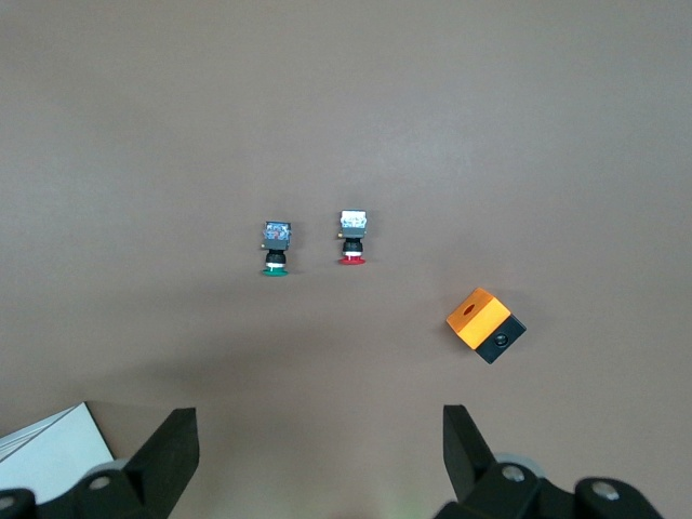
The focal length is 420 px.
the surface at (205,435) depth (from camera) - 0.675 m.
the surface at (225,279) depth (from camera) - 0.640 m.
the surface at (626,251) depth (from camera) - 0.628 m.
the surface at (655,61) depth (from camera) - 0.590 m.
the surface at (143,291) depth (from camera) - 0.644 m.
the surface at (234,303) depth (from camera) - 0.645 m.
